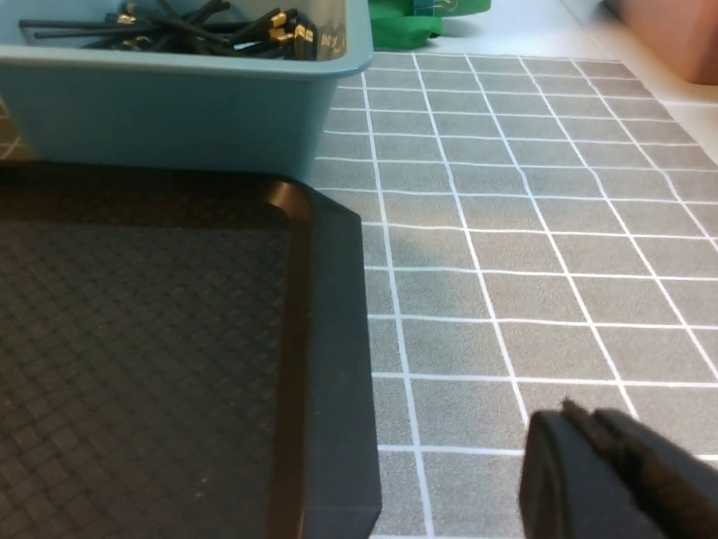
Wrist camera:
* **the point at (259, 203) depth:** 41.8 centimetres.
* **the point at (99, 90) depth (from camera):** 37.6 centimetres.
* **nearer to lens (the point at (194, 467) / the point at (65, 108)):** The point at (194, 467).
* **distance between the point at (34, 305) and the point at (259, 203):** 14.5 centimetres.
* **the point at (181, 120) depth estimate:** 39.8 centimetres.
* **d(the point at (99, 90), the point at (181, 120)):** 4.7 centimetres.
* **the point at (459, 192) z distance from camera:** 46.4 centimetres.
* **the point at (34, 305) range from camera:** 32.9 centimetres.
